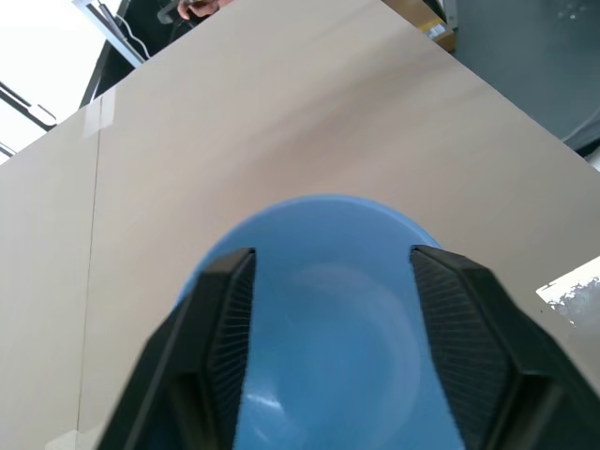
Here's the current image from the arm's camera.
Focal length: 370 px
Need to know if the point at (130, 146) is further from the camera than the point at (183, 182).
yep

Need to know if the point at (279, 139) is further from the camera than the point at (303, 39).
nope

Need to know if the point at (210, 172) is further from the camera than the point at (363, 321).
yep

What's the distance from my viewpoint to the point at (44, 389)?
12.2 inches

The point at (130, 146) from the point at (44, 389), distance?
10.7 inches

